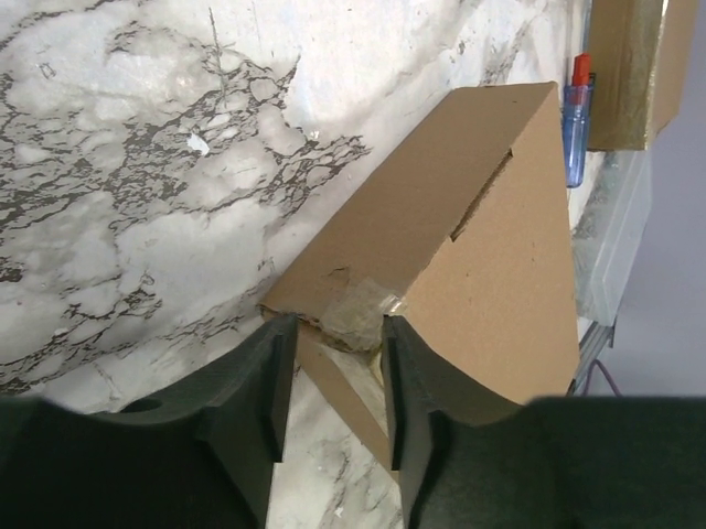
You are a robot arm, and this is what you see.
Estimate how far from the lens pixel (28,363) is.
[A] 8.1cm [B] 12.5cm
[B] 12.5cm

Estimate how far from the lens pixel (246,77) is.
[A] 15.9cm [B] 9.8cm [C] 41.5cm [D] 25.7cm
[A] 15.9cm

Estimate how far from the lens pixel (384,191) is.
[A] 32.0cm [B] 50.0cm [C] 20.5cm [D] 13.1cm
[C] 20.5cm

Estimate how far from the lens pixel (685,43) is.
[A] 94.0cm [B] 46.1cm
[B] 46.1cm

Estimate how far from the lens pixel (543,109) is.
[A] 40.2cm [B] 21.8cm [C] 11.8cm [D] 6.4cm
[B] 21.8cm

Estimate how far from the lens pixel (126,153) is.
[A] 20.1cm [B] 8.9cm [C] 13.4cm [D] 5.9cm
[C] 13.4cm

